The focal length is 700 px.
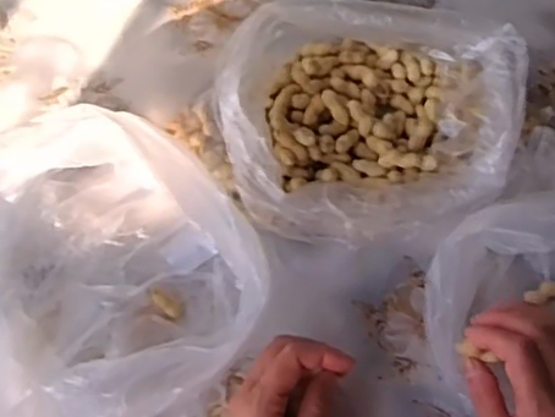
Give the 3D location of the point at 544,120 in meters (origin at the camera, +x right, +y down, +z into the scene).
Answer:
(0.220, -0.072, 0.567)

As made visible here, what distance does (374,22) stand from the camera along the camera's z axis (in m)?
0.507

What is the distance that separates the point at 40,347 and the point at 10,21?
31.4 cm

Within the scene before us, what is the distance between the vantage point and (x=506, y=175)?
1.660 ft

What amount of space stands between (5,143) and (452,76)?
0.340 metres

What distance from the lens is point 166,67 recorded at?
63.1 centimetres

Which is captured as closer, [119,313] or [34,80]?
[119,313]

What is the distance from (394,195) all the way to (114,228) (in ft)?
0.703

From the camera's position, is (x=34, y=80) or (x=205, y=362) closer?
(x=205, y=362)

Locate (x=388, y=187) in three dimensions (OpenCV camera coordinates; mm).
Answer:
(82, -15, 515)

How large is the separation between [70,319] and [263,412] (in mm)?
168

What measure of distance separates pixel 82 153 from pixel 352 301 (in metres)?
0.230

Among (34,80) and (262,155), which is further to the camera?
(34,80)

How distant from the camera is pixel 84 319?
19.55 inches

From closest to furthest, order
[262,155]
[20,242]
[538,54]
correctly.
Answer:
1. [262,155]
2. [20,242]
3. [538,54]

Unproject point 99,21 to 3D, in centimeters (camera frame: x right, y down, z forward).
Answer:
(-15.7, -16.6, 65.5)

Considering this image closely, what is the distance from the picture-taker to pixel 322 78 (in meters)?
0.575

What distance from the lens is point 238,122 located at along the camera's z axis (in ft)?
1.633

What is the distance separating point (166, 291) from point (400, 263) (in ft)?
0.580

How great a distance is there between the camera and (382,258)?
1.762 feet

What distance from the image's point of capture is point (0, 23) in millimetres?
662

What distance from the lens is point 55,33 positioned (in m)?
0.656

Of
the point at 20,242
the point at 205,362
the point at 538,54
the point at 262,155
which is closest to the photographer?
the point at 205,362
